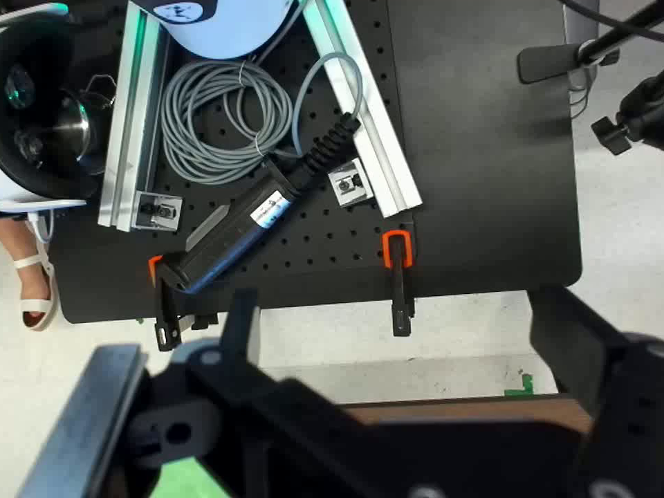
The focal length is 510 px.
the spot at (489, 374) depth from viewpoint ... 129 cm
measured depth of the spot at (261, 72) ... 53 cm
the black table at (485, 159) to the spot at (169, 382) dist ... 47 cm
